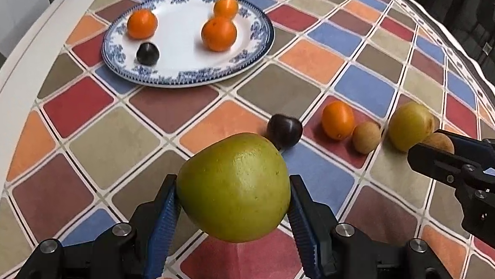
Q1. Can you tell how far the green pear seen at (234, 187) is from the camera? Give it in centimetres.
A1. 8.8 cm or so.

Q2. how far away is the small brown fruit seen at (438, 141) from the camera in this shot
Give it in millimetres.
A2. About 129 mm from the camera.

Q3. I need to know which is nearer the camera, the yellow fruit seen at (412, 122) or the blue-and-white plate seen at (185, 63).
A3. The yellow fruit is nearer.

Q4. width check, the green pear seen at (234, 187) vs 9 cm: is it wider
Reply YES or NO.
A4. NO.

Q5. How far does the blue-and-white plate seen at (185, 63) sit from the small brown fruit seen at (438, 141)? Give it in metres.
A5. That's roughly 0.250 m.

